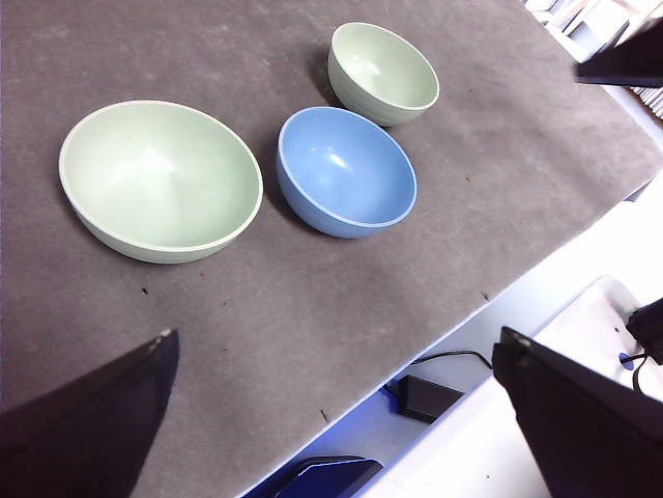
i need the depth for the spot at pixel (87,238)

35.2 cm.

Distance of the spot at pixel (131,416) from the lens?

9.0 cm.

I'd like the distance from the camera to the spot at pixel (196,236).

37.3 cm.

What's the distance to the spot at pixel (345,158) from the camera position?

48.8 cm.

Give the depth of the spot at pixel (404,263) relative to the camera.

46.8 cm.

